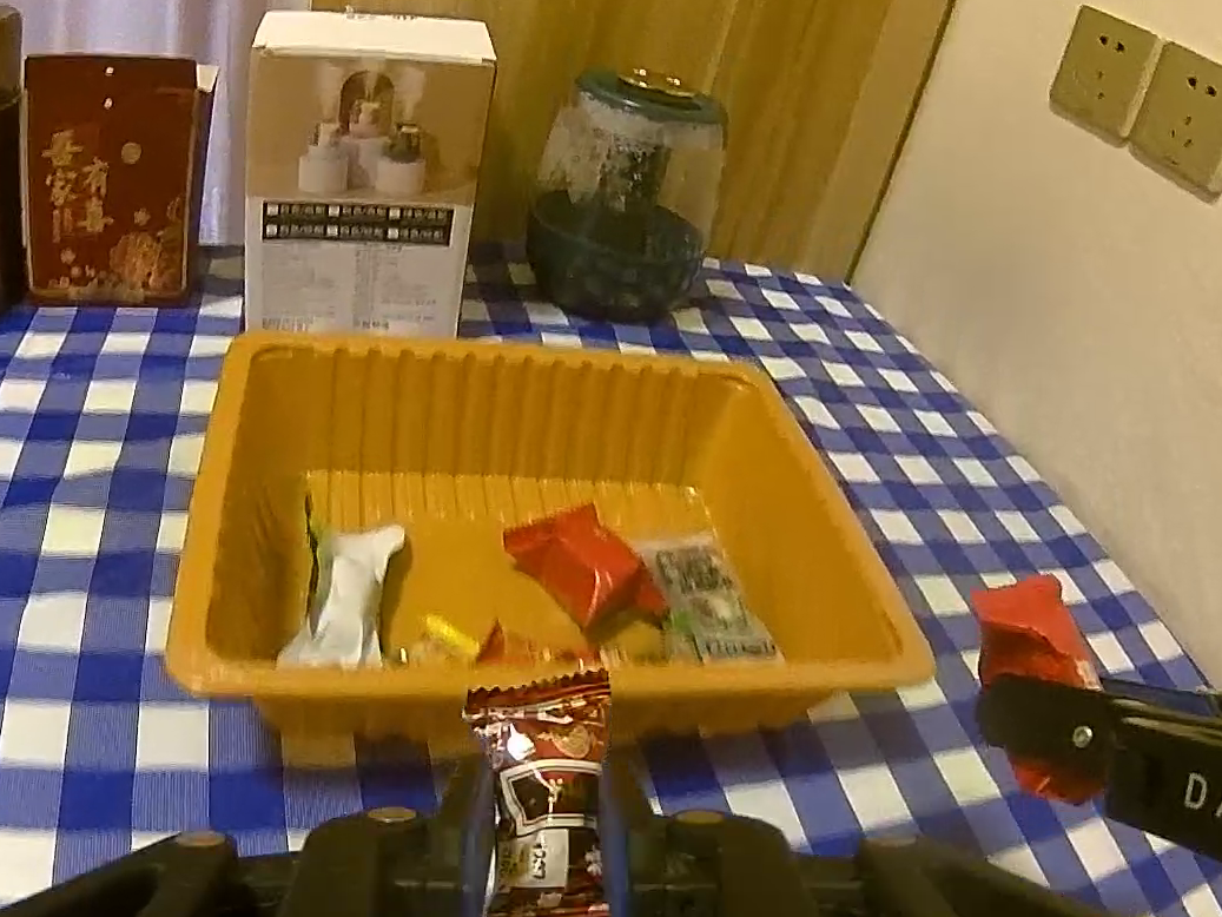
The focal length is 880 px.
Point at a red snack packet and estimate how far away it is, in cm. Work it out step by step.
Position in the image: (570, 554)
Edges: (556, 598), (621, 538)
Apparent size = sqrt((621 - 556)**2 + (598 - 538)**2) = 88 px
True size ~ 3.8 cm
Distance from the camera = focal length * true size / apparent size = 880 * 3.8 / 88 = 38.0 cm
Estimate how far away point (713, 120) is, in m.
0.51
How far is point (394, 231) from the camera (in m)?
0.47
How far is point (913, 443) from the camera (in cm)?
56.5
